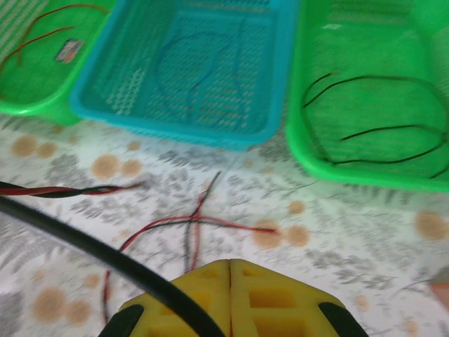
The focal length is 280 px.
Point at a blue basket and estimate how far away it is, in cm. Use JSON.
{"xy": [184, 70], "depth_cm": 47.8}
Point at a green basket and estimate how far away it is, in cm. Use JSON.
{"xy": [349, 38], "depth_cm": 48.7}
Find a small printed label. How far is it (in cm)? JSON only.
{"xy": [67, 53], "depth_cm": 50.6}
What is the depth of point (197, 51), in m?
0.494
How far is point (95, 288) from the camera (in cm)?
34.9
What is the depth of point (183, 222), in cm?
37.6
